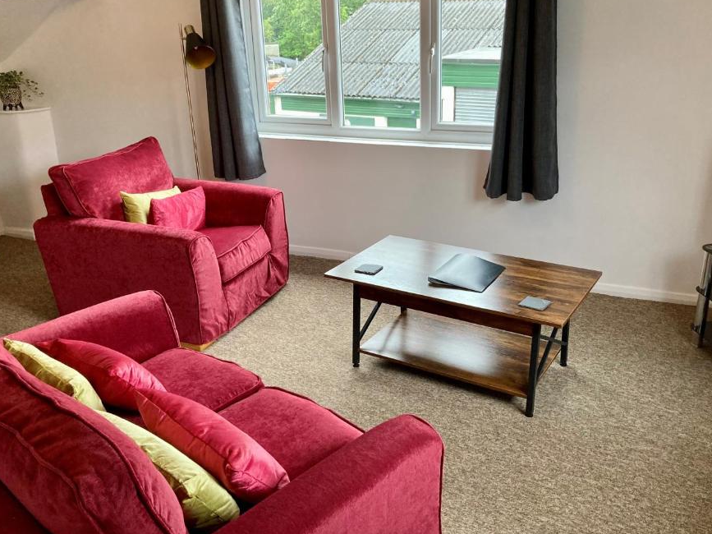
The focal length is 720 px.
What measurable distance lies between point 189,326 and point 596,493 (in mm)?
2036

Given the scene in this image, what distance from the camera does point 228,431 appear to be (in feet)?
5.82

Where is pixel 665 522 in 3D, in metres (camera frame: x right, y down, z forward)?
(1.04, 0.86, 2.42)

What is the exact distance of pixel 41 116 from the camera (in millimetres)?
5326

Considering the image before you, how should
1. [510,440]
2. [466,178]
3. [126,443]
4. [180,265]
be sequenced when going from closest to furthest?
1. [126,443]
2. [510,440]
3. [180,265]
4. [466,178]

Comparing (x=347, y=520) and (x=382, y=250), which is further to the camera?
(x=382, y=250)

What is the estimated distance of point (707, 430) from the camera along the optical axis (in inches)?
114

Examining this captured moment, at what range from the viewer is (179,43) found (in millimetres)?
4829

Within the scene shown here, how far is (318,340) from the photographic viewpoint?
3.73 m

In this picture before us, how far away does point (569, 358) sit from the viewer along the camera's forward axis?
3.50 metres

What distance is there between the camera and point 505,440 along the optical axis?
287cm

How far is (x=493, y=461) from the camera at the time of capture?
275 centimetres

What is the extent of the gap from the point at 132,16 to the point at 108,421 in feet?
13.1

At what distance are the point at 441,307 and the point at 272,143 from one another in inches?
85.2

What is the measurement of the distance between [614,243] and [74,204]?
2.95m

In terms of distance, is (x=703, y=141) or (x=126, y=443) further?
(x=703, y=141)

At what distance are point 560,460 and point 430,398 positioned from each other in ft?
2.11

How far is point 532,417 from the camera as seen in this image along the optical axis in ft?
9.91

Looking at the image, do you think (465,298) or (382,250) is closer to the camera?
(465,298)

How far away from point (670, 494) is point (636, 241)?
5.96 feet

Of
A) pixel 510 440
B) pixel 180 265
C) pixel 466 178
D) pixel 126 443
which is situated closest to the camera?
pixel 126 443

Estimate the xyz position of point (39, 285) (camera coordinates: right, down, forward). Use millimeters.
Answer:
(-1967, 114, 4560)

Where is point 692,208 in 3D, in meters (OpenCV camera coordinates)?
(1.82, -0.32, 3.85)
